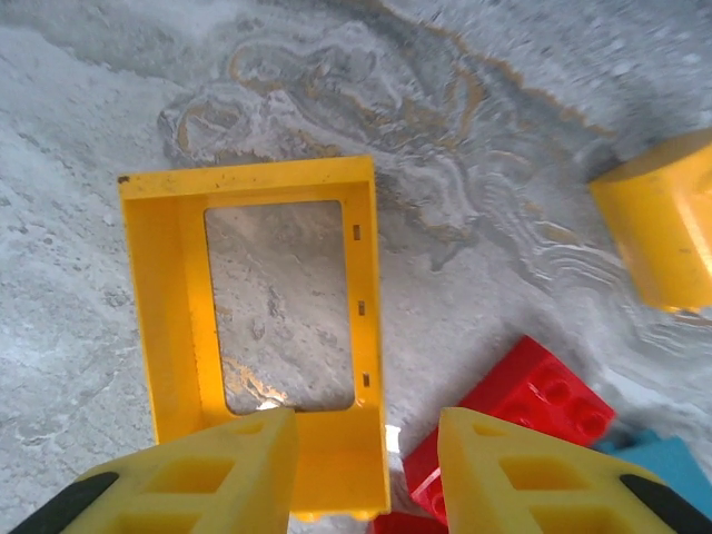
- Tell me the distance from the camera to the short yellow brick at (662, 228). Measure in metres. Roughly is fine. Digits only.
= 0.12
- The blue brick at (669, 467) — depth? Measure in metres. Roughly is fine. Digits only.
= 0.14
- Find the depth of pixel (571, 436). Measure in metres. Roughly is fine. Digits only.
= 0.14
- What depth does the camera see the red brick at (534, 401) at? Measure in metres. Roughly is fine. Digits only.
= 0.13
